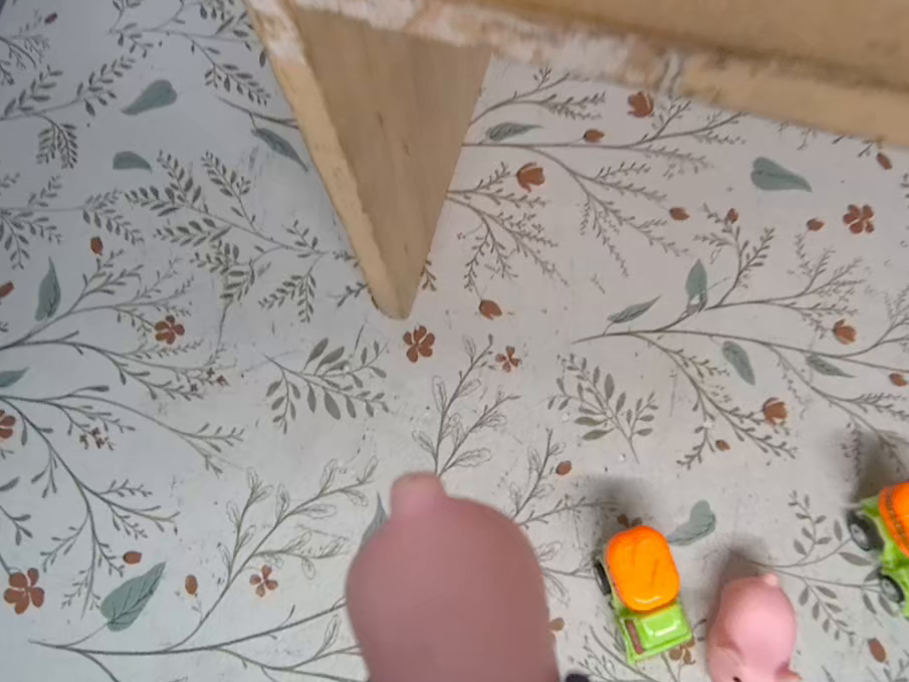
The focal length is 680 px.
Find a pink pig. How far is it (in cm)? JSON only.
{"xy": [751, 640], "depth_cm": 27.0}
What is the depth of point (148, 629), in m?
0.302
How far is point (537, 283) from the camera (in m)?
0.346
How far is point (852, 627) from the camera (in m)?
0.294
